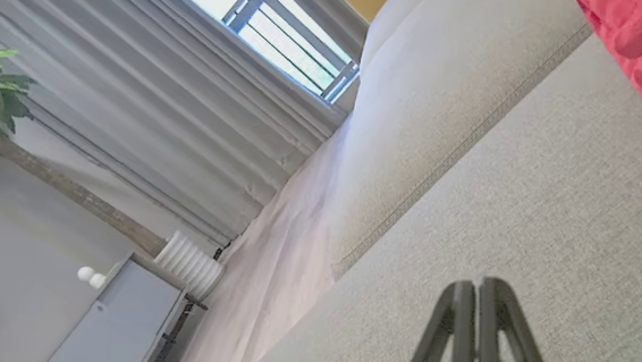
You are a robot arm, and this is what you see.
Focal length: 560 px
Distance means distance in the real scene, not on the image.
**Question:** Measure the spot at pixel (125, 246) to the spot at pixel (150, 68), straight line. A rough figure will do.
**Answer:** 4 feet

**Question:** How much extra distance from the camera does the spot at pixel (357, 226) have compared with the spot at pixel (526, 110)? A rough figure will do.
**Answer:** 1 foot

**Question:** Could you estimate how far the spot at pixel (98, 331) is from the camera? A rough figure will do.
**Answer:** 9 feet

**Question:** Tell me which of the spot at pixel (622, 140) and the spot at pixel (125, 246) is more distant from the lens.
**Answer:** the spot at pixel (125, 246)

**Question:** What's the camera depth reading for the spot at pixel (150, 68)? A rough figure will do.
**Answer:** 13 feet

